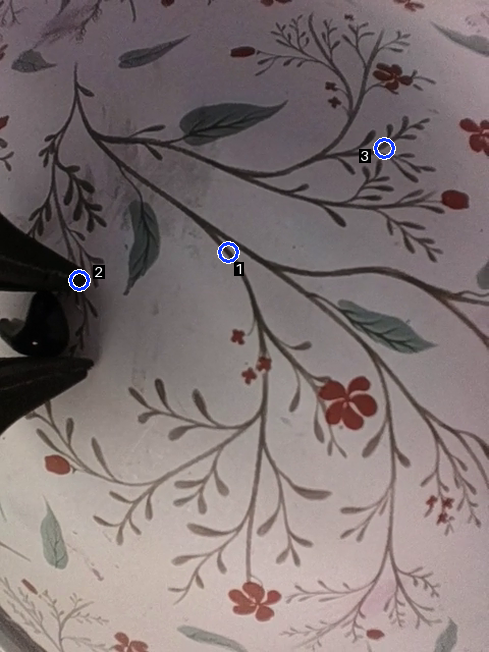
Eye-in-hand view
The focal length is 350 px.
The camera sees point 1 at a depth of 0.091 m.
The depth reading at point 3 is 0.088 m.
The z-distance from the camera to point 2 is 0.084 m.
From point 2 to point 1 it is 0.041 m.
